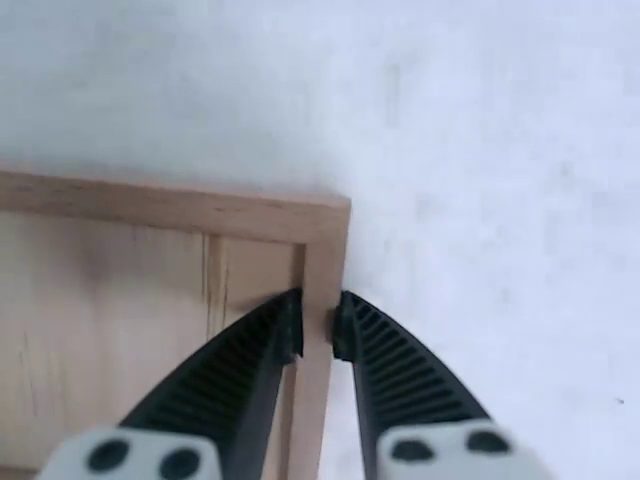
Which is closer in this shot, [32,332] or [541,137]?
[541,137]

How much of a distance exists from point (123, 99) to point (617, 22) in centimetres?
11.3

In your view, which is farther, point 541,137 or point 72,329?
point 72,329

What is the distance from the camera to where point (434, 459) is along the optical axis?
0.239 feet

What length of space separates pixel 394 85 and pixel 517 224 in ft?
0.164

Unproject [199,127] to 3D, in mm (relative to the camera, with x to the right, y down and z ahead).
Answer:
(-32, -28, 111)

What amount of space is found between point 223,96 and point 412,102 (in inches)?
1.76

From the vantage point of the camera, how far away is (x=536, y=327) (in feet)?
0.444

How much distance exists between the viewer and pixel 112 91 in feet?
0.351

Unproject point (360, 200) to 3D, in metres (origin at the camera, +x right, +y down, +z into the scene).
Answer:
(0.008, -0.011, 0.119)

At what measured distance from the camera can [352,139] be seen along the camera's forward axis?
111 mm

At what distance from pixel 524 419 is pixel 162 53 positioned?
153mm

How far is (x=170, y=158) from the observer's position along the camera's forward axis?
4.53 inches

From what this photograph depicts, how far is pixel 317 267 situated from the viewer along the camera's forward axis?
12.3 centimetres

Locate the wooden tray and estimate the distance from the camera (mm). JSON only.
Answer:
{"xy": [181, 207], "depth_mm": 119}

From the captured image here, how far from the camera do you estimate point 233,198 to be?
0.381 ft

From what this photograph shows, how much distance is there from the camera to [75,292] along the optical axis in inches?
5.14
